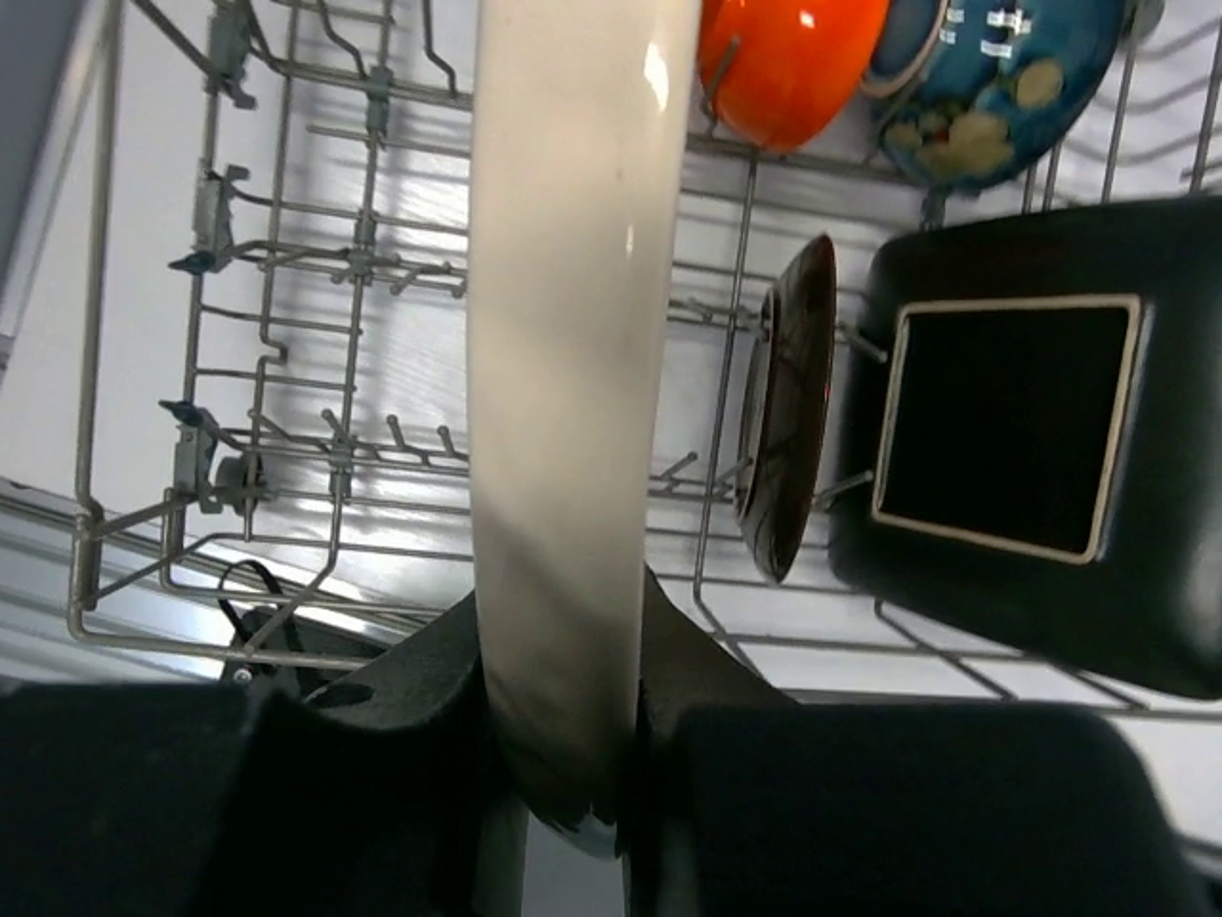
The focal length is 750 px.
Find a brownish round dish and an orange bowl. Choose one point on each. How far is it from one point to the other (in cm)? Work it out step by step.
Brownish round dish: pixel (791, 354), depth ≈ 30.6 cm
Orange bowl: pixel (791, 58), depth ≈ 30.5 cm
Gap across the image ≈ 12.2 cm
Depth gap = 30.6 - 30.5 = 0.1 cm
Distance = sqrt(gap across the image^2 + depth gap^2) = sqrt(12.2^2 + 0.1^2) = 12.2 cm
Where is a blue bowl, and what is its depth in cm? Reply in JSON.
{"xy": [1012, 71], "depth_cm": 31.4}
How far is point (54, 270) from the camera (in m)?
0.395
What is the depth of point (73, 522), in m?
0.409
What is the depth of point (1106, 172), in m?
0.463
